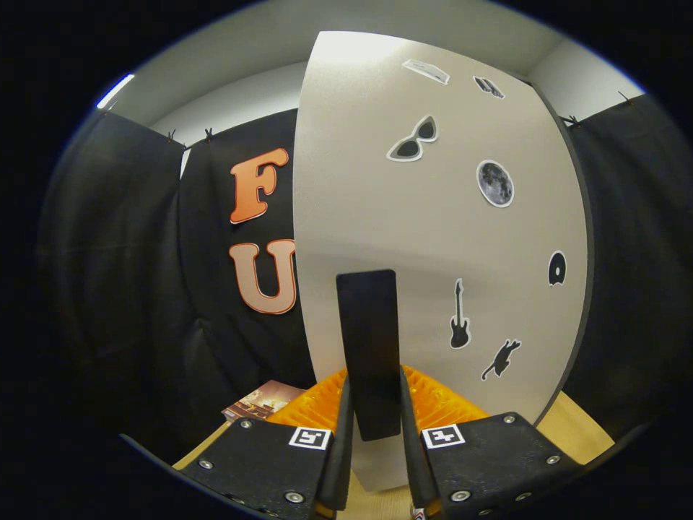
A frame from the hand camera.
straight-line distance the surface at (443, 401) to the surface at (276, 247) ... 0.734 meters.
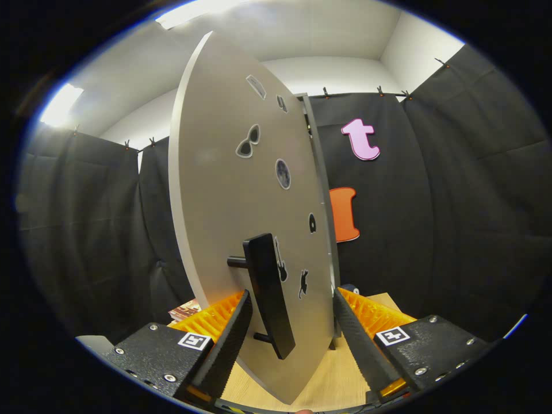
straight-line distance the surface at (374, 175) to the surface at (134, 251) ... 1.380 meters.
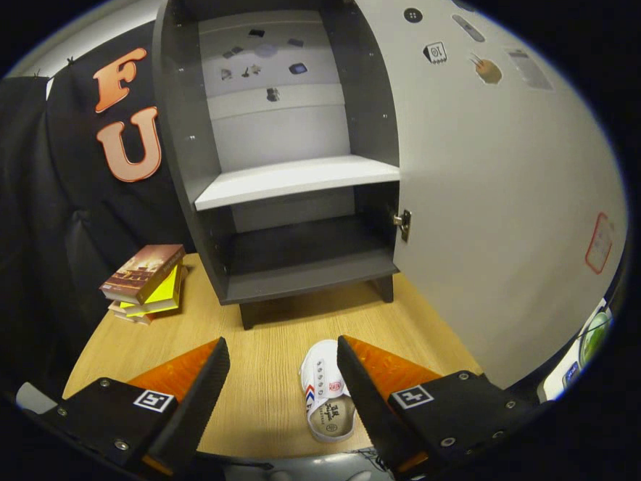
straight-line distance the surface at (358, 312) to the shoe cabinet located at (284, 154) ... 0.442 meters.
